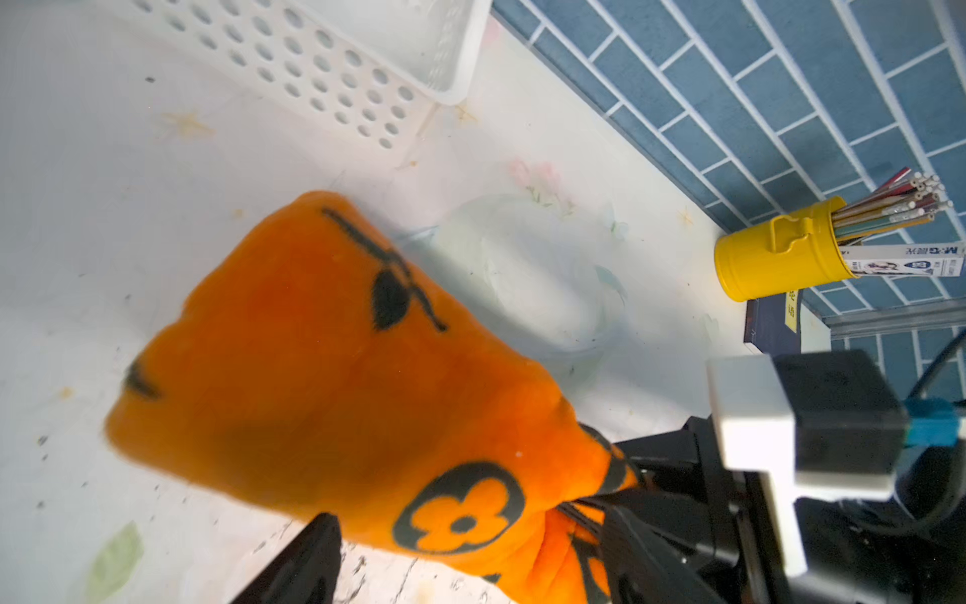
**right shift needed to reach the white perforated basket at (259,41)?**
no

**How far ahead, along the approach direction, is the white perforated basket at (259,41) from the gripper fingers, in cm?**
16.0 cm more.

